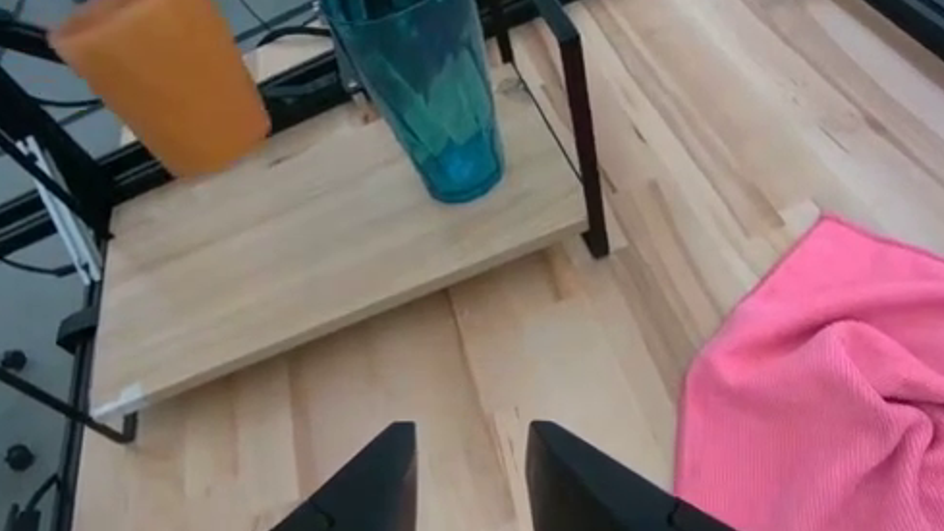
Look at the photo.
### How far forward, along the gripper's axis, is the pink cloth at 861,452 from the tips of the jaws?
approx. 17.0 centimetres

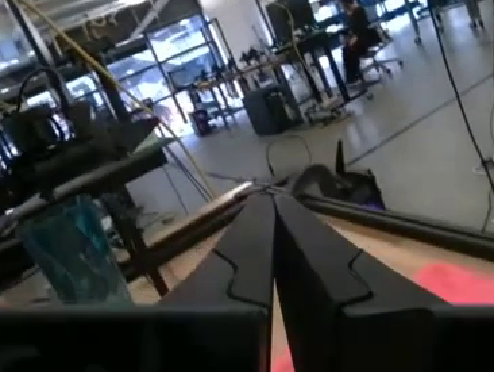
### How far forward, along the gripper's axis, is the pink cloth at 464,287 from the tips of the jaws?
approx. 23.2 centimetres

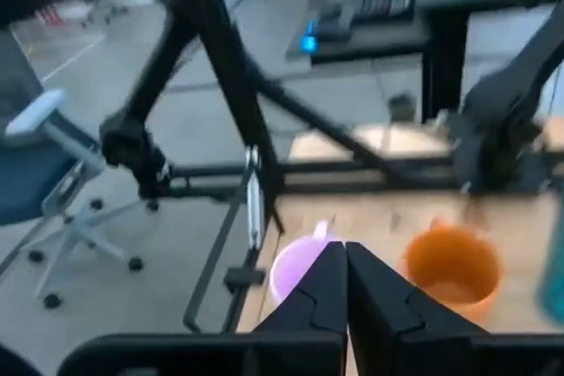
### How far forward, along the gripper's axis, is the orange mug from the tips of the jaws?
approx. 23.1 centimetres

